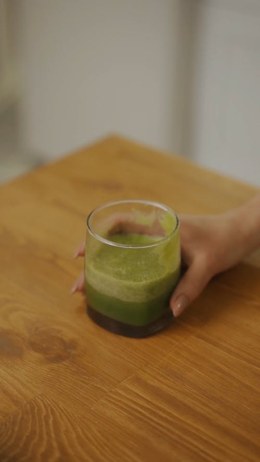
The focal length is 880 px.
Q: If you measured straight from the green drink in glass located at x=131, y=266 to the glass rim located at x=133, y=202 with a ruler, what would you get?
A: 9.3 centimetres.
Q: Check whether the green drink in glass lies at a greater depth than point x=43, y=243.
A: Nope.
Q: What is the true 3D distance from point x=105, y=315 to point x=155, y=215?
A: 10.7 centimetres.
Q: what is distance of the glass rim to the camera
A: 80.8 centimetres.
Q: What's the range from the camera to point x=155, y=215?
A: 80.0 centimetres.
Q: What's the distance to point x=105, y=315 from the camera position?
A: 75.5 centimetres.
